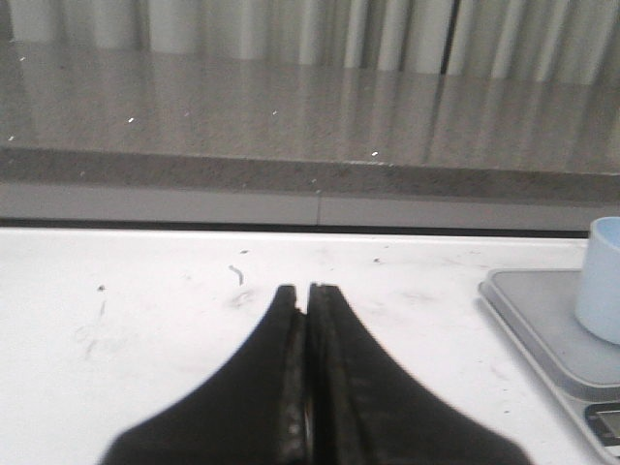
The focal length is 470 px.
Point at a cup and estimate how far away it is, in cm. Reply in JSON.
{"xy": [597, 312], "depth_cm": 37.5}
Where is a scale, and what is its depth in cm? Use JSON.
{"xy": [530, 302], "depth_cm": 41.9}
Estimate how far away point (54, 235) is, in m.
0.517
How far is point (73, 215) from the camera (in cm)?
53.6
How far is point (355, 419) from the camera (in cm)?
6.6
